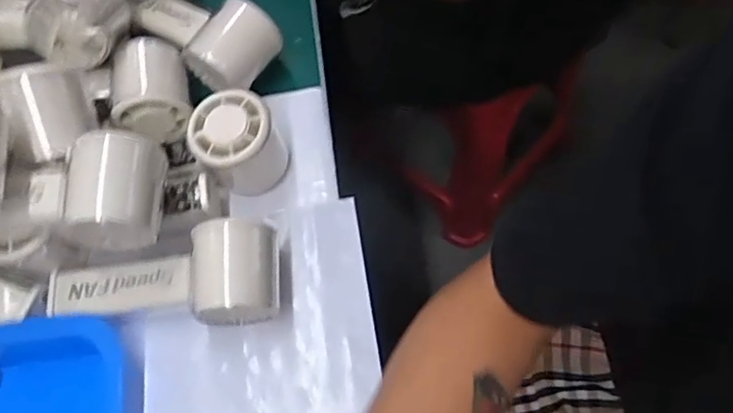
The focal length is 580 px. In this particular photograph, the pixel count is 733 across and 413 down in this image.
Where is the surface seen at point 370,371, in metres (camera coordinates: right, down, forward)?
(0.003, 0.108, 0.384)

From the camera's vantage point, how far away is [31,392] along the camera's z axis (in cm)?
38.7

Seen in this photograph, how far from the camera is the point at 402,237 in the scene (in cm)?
117.1

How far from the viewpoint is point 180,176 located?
0.404m

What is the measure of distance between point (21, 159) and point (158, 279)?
0.392ft

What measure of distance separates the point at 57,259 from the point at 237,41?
19.8 centimetres

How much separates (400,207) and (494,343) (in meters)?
0.841

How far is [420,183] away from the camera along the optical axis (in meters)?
1.143

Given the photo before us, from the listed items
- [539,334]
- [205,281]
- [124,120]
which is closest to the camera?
[539,334]

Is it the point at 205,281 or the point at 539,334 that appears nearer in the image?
the point at 539,334

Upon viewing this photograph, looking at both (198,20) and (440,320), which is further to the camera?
(198,20)

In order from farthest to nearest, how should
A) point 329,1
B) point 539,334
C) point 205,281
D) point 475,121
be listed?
point 475,121
point 329,1
point 205,281
point 539,334

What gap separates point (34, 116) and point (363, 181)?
0.800 meters

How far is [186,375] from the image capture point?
378mm

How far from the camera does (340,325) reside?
39.5cm

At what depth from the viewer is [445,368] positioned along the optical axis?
1.039 ft

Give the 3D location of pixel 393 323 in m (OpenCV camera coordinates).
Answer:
(0.054, 0.232, 1.154)

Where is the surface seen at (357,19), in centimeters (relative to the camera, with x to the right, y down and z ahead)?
(-1.0, -21.5, 67.2)

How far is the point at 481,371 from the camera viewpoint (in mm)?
315

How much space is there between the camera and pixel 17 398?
38.6 cm

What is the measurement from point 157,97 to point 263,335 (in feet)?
0.608

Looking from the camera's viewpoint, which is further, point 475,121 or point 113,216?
point 475,121

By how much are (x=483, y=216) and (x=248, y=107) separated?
0.831 m
